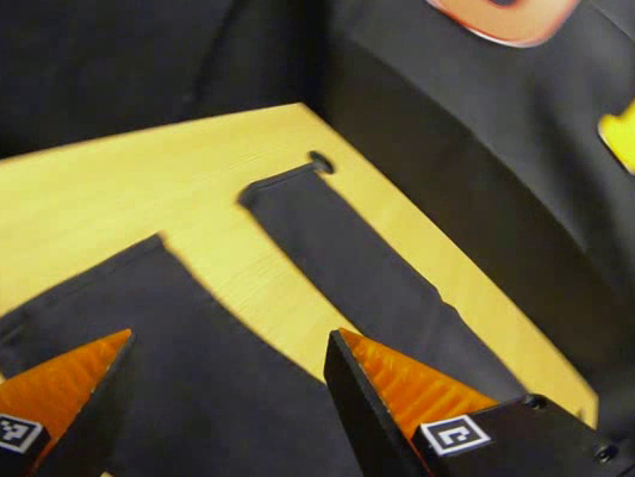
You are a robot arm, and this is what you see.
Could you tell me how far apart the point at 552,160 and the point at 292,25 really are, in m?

Roughly 0.523 m.

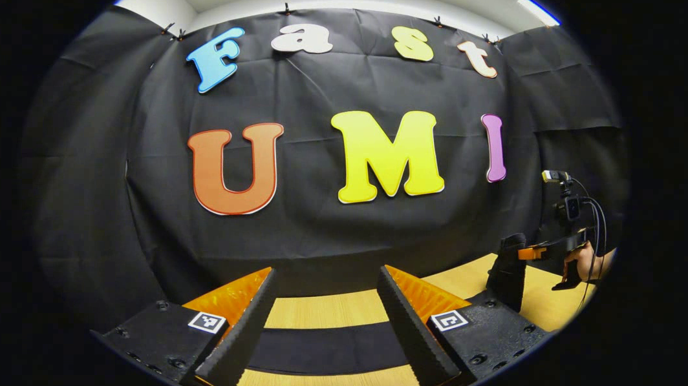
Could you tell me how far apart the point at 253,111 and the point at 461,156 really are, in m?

Roughly 0.690 m.

